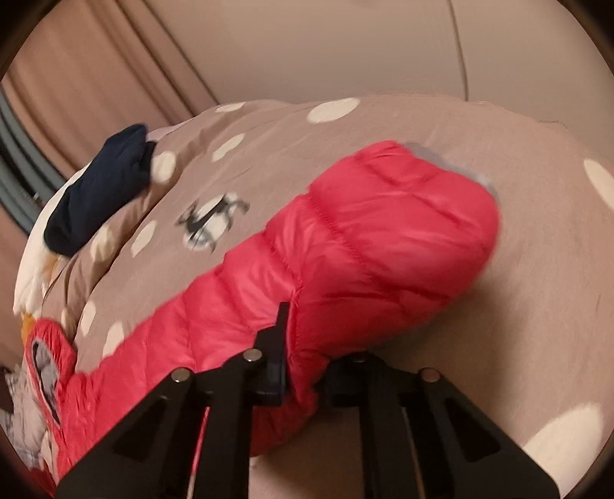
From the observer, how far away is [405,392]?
61mm

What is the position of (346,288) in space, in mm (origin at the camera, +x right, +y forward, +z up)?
(14, 82, -13)

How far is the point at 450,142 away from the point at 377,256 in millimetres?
145

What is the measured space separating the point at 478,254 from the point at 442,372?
0.05 metres

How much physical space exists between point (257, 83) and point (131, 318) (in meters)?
0.97

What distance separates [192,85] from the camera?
915 mm

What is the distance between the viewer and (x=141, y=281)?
0.22 m

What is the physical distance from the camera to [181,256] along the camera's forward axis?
0.21 metres

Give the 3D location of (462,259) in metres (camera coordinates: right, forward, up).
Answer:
(0.054, 0.070, -0.003)

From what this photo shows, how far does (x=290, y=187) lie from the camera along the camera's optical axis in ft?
0.64

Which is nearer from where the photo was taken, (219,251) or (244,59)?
(219,251)

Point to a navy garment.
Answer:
(100, 191)

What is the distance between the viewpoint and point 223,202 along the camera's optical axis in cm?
23.3

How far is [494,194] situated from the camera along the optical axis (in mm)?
111

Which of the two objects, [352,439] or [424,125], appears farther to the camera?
[424,125]

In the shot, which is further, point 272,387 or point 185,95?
point 185,95

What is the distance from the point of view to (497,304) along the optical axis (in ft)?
0.27

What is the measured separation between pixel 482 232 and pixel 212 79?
1.32 metres
